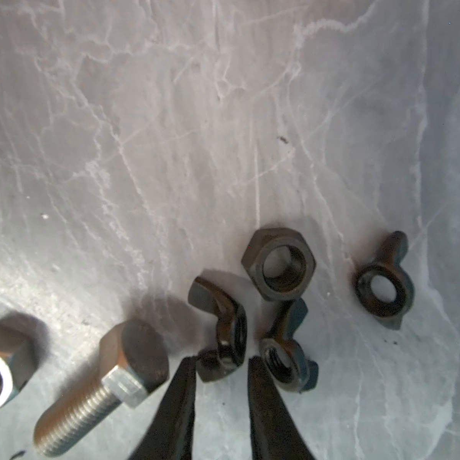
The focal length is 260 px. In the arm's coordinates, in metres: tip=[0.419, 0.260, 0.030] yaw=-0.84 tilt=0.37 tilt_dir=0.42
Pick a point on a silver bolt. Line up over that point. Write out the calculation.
Silver bolt: pixel (131, 372)
Where the gripper would land: (218, 364)
Error right in the picture ≈ -0.029 m
Error up in the picture ≈ 0.008 m, after correcting for the viewing angle (in raw pixels, the point is below the landing spot)
Picture right, in the arm's axes = (cos(yaw), sin(yaw)) = (cos(-0.84), sin(-0.84)) = (0.667, -0.745)
Picture up, in the arm's axes = (-sin(yaw), cos(yaw)) = (0.745, 0.667)
Move = error right * picture right + error up * picture up = -0.029 * (0.667, -0.745) + 0.008 * (0.745, 0.667) = (-0.013, 0.027) m
New position = tip + move = (0.419, 0.260) + (-0.013, 0.027) = (0.406, 0.287) m
Distance to move = sqrt((-0.013)^2 + 0.027^2) = 0.030 m
Lined up before the move (within 0.02 m)? 0.030 >= 0.02, so no
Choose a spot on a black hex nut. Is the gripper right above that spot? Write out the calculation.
Black hex nut: pixel (285, 286)
Where the gripper would land: (218, 364)
Error right in the picture ≈ 0.025 m
Error up in the picture ≈ 0.028 m
Picture right, in the arm's axes = (cos(yaw), sin(yaw)) = (cos(-0.84), sin(-0.84)) = (0.667, -0.745)
Picture up, in the arm's axes = (-sin(yaw), cos(yaw)) = (0.745, 0.667)
Move = error right * picture right + error up * picture up = 0.025 * (0.667, -0.745) + 0.028 * (0.745, 0.667) = (0.038, 0.000) m
New position = tip + move = (0.419, 0.260) + (0.038, 0.000) = (0.457, 0.260) m
Distance to move = sqrt(0.038^2 + 0.000^2) = 0.038 m
Lined up (within 0.02 m)? 0.038 >= 0.02, so no
